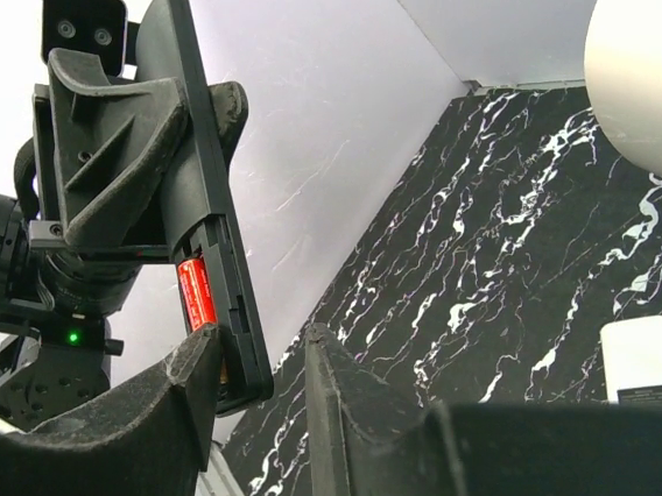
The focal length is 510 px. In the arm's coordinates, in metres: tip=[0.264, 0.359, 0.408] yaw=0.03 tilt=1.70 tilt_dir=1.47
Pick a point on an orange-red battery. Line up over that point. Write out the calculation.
Orange-red battery: pixel (194, 284)
Going straight down, the gripper lands at: (259, 334)
Offset right in the picture ≈ -0.009 m
Offset up in the picture ≈ 0.015 m
Picture right, in the arm's axes = (cos(yaw), sin(yaw)) = (cos(0.03), sin(0.03)) = (1.000, 0.030)
Picture up, in the arm's axes = (-sin(yaw), cos(yaw)) = (-0.030, 1.000)
Move = offset right * picture right + offset up * picture up = -0.009 * (1.000, 0.030) + 0.015 * (-0.030, 1.000) = (-0.009, 0.015) m
New position = tip + move = (0.264, 0.359) + (-0.009, 0.015) = (0.255, 0.374) m
Distance to move = sqrt((-0.009)^2 + 0.015^2) = 0.017 m
Lined up already (within 0.02 m)? 0.017 < 0.02, so yes
